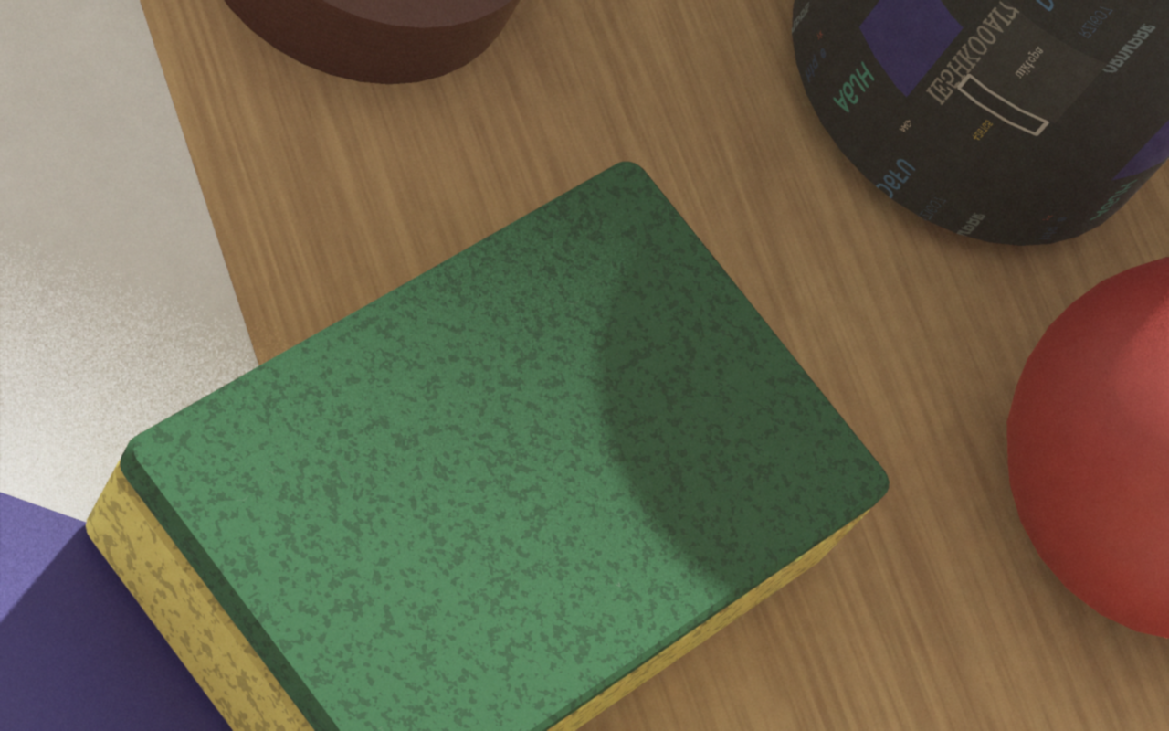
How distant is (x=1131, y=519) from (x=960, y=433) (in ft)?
0.188

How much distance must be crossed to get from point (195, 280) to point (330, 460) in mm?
58

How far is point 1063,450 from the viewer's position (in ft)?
1.897

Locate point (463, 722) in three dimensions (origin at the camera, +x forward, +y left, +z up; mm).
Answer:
(522, 19, -55)

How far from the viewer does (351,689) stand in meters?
0.518

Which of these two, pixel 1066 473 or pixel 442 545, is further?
pixel 1066 473

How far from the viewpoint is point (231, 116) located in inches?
23.50

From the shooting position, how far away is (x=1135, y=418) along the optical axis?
0.569 meters

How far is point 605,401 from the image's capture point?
56.0cm

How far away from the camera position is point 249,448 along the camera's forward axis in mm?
532

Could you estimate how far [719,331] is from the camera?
57.5 cm

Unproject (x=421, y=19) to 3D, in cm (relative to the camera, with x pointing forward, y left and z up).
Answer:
(59.8, 2.9, 6.1)

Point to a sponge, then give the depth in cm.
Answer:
(489, 485), 54.4 cm

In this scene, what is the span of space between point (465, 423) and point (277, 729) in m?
0.059

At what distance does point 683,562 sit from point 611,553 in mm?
13

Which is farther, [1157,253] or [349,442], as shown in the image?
[1157,253]

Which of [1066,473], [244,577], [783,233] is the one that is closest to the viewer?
[244,577]

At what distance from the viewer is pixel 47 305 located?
566 mm
